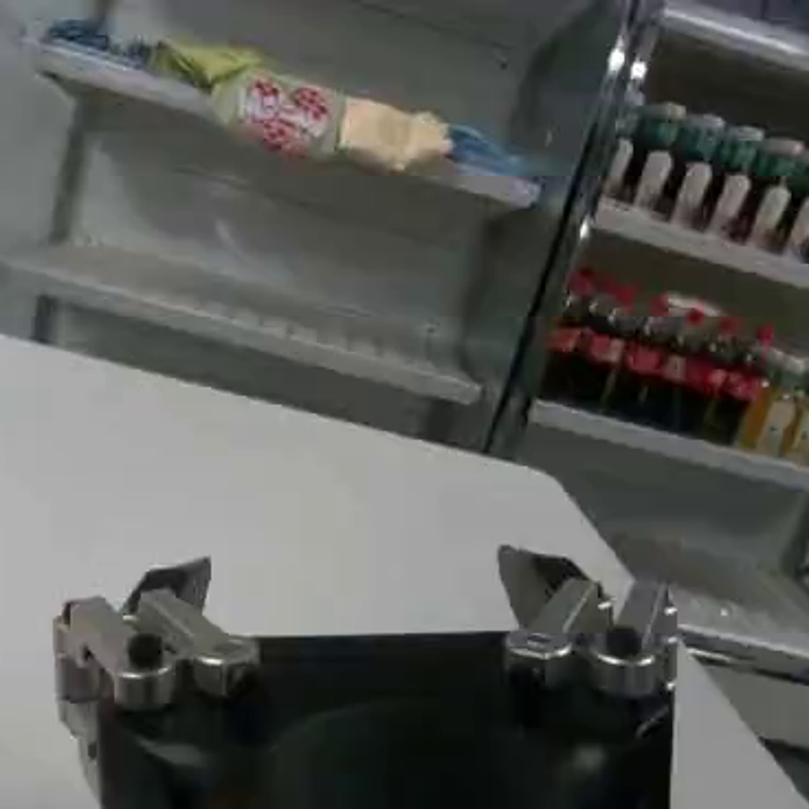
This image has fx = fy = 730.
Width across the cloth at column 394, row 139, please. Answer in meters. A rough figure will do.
0.1
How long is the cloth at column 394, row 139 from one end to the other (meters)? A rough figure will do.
0.2
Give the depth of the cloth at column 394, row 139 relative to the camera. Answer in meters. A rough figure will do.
1.2
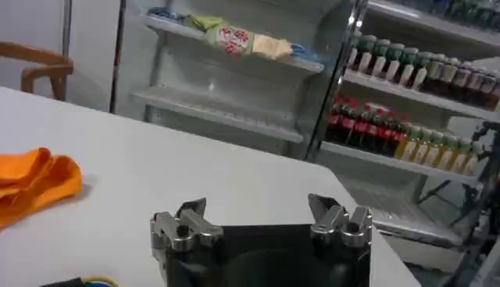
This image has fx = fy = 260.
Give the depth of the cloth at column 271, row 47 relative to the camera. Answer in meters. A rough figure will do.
1.2
